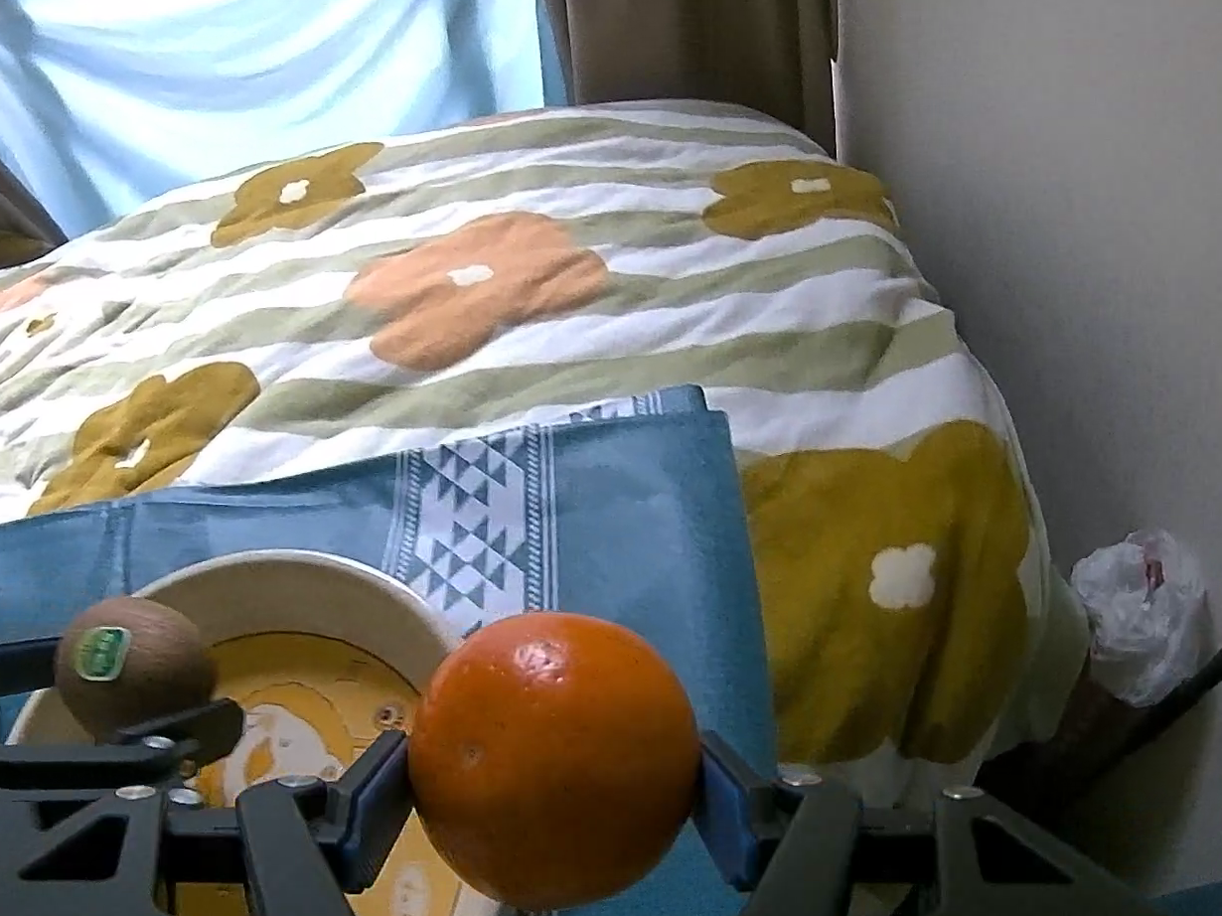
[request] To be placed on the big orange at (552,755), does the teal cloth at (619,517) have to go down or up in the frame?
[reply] down
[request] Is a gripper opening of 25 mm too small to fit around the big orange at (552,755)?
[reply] yep
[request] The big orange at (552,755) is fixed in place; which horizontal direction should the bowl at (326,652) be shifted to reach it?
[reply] right
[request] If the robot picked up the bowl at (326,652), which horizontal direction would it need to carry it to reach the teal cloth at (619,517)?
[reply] right
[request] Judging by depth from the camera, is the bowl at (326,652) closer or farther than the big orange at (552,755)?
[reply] farther
